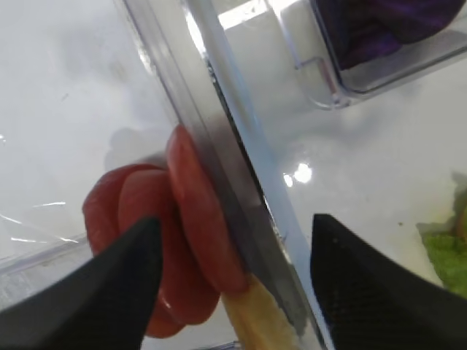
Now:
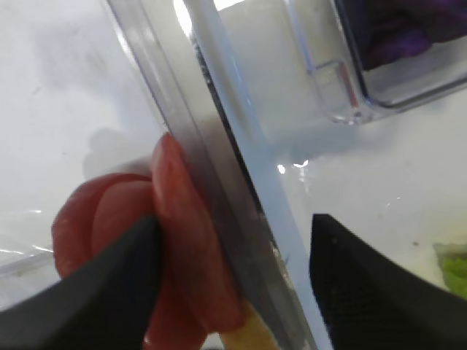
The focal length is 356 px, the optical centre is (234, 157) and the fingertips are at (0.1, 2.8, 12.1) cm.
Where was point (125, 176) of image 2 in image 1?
[143, 166]
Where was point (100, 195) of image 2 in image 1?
[123, 179]
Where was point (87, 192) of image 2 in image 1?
[111, 178]
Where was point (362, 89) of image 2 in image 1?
[338, 79]
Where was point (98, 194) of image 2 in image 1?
[122, 178]
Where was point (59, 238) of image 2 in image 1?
[91, 213]
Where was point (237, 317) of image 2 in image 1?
[242, 283]
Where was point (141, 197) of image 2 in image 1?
[159, 179]
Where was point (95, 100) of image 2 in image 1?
[115, 103]
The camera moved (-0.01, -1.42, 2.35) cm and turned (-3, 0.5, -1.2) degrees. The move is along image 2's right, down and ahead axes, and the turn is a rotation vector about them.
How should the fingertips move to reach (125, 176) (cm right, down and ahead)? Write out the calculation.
Same point in image 1: (143, 166)
Lens distortion: small
Without the rotation = (143, 166) rotated by (3, -0.5, 1.2) degrees = (140, 145)
Shift in y = 145 - 176 = -31 px
Pixels from centre = 145 - 157 = -12 px
Depth = (focal length * move down - pixels from centre * move ahead) / shift = (356 * (-1.42) - (-12) * 2.35) / (-31) = (-505.52 - (-28.2)) / (-31) = -477.32 / (-31) = 15.4 cm
Right of the camera = (x - centre x) * depth / focal length = (125 - 234) * 15.4 / 356 = -4.7 cm
Down from the camera = (y - centre y) * depth / focal length = (176 - 157) * 15.4 / 356 = 0.8 cm
From the fingertips = (right, down, depth) - fingertips = (-4.7, 0.8, 15.4) - (0.1, 2.8, 12.1) = (-4.8, -2.0, 3.3) cm
Between the fingers? no
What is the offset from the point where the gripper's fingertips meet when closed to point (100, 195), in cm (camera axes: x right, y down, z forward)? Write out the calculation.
Same point in image 1: (123, 179)
Lens distortion: small
Without the rotation = (123, 179) rotated by (3, -0.5, 1.2) degrees = (120, 158)
Shift in y = 158 - 195 = -37 px
Pixels from centre = 158 - 157 = 1 px
Depth = (focal length * move down - pixels from centre * move ahead) / shift = (356 * (-1.42) - 1 * 2.35) / (-37) = (-505.52 - 2.35) / (-37) = -507.87 / (-37) = 13.7 cm
Right of the camera = (x - centre x) * depth / focal length = (100 - 234) * 13.7 / 356 = -5.2 cm
Down from the camera = (y - centre y) * depth / focal length = (195 - 157) * 13.7 / 356 = 1.5 cm
From the fingertips = (right, down, depth) - fingertips = (-5.2, 1.5, 13.7) - (0.1, 2.8, 12.1) = (-5.3, -1.3, 1.6) cm
Between the fingers? no
